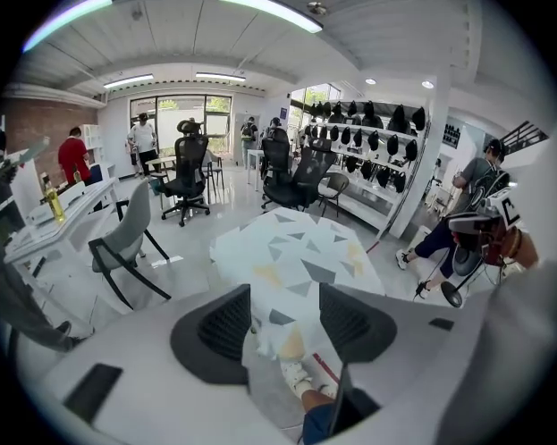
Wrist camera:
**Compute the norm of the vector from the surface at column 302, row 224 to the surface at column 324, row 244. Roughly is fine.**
They're about 0.14 m apart.

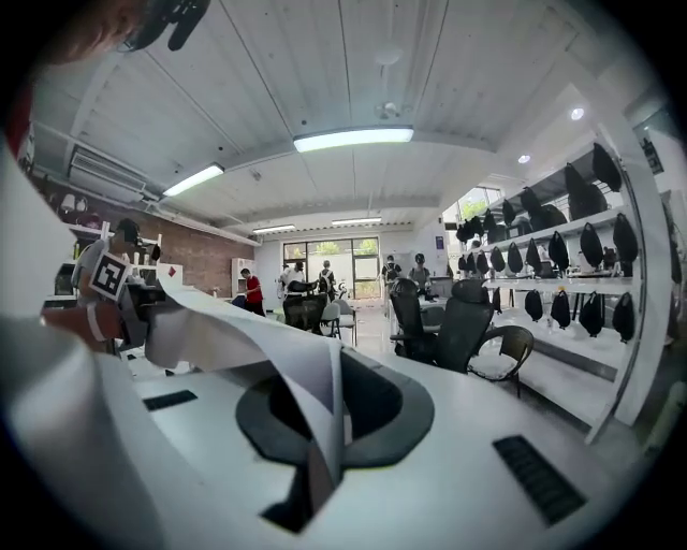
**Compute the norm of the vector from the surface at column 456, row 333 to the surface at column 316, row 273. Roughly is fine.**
They're about 4.19 m apart.

